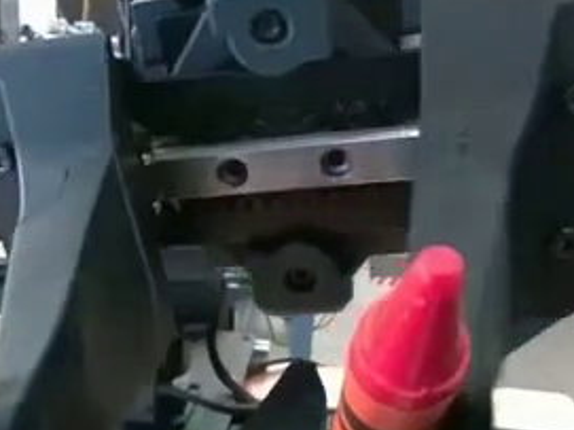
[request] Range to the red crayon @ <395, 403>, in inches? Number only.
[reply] 2.4
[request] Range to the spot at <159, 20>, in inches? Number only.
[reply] 5.7
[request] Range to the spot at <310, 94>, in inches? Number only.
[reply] 5.5
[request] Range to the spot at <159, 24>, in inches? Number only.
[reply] 5.7
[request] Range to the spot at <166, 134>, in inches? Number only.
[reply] 5.6
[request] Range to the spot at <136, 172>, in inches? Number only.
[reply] 5.0
